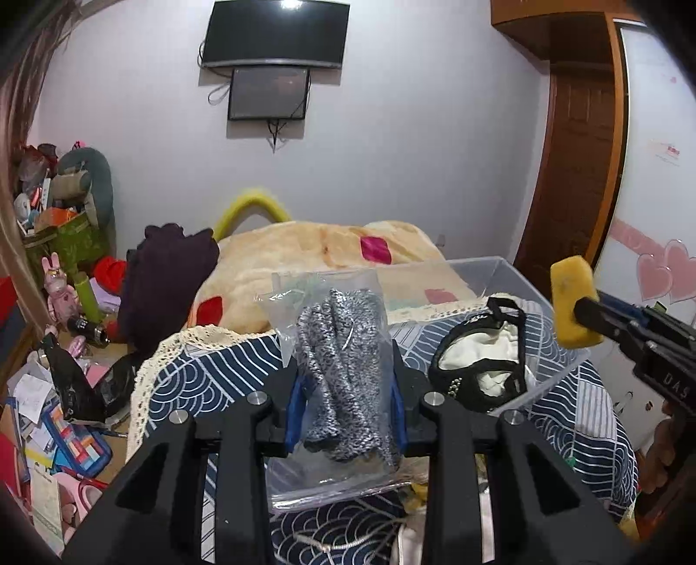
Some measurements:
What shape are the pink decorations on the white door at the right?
They are heart-shaped.
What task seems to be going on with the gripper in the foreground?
It seems to be moving a knitted item in a clear plastic bag into or out of a clear container.
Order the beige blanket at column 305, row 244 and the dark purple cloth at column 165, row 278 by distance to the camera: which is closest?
The dark purple cloth.
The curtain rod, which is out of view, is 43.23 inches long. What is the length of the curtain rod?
The curtain rod is 43.23 inches long.
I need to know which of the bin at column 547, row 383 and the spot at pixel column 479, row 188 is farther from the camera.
The spot at pixel column 479, row 188.
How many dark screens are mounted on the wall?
Two screens
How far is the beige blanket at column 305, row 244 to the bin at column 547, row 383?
64.0 cm.
